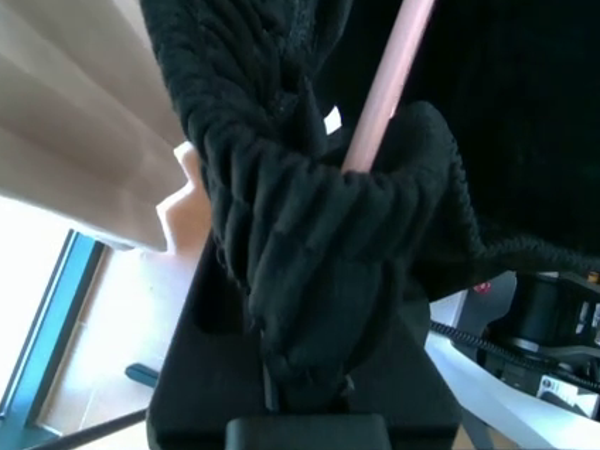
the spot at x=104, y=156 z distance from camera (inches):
37.3
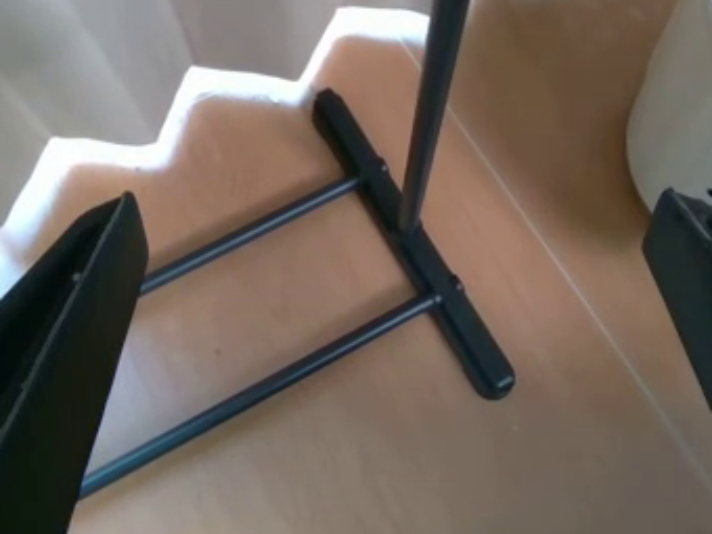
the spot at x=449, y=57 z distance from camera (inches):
18.1
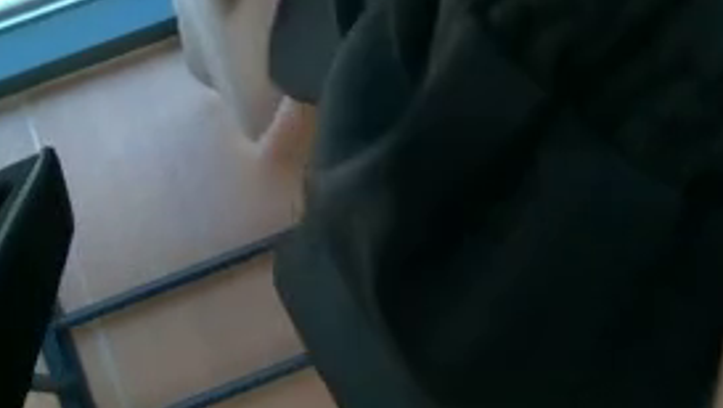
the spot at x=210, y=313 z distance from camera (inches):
45.0
